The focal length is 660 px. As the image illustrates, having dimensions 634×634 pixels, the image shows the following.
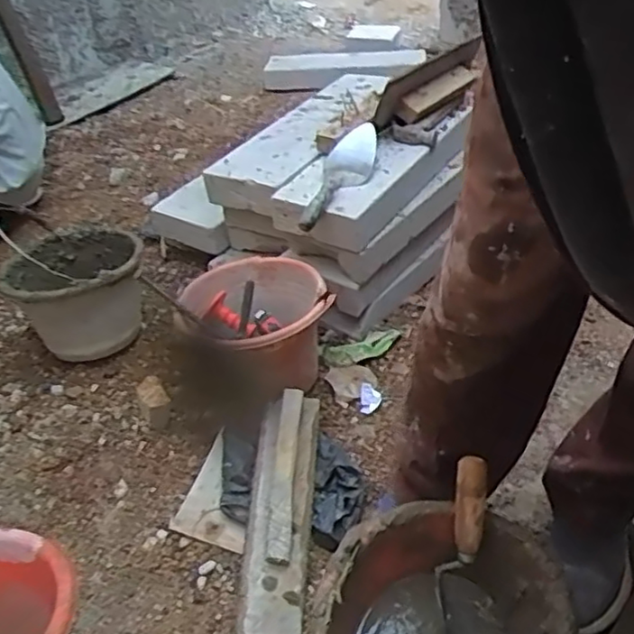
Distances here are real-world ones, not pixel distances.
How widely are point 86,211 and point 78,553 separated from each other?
3.698 ft

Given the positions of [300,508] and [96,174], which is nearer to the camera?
[300,508]

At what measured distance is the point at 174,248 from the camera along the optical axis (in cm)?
166.0

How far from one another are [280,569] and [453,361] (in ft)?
1.49

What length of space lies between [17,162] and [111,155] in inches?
17.15

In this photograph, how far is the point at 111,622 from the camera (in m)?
0.95

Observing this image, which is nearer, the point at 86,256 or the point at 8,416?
the point at 8,416

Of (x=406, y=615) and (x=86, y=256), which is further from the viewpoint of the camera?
(x=86, y=256)

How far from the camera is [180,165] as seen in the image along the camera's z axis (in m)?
2.13

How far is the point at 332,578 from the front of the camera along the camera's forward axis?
0.75 metres

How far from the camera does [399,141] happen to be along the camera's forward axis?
4.464ft

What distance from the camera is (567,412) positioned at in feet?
3.86

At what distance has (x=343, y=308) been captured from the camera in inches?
51.72

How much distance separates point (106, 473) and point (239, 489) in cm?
25.7

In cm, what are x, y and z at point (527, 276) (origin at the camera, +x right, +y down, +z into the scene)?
(18.7, -3.6, 58.4)

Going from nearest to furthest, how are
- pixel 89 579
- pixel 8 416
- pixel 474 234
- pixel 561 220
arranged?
pixel 561 220, pixel 474 234, pixel 89 579, pixel 8 416

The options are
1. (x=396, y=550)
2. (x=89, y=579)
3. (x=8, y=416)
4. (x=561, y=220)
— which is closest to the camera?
(x=561, y=220)

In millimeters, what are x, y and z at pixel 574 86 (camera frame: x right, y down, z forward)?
(76, -68, 195)

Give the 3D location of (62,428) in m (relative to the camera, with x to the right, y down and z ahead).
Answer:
(-0.482, 0.212, 1.233)

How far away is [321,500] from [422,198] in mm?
656

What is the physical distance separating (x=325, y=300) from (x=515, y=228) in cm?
58.3

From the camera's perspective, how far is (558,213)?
23.8 cm

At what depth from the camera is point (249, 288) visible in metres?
1.21
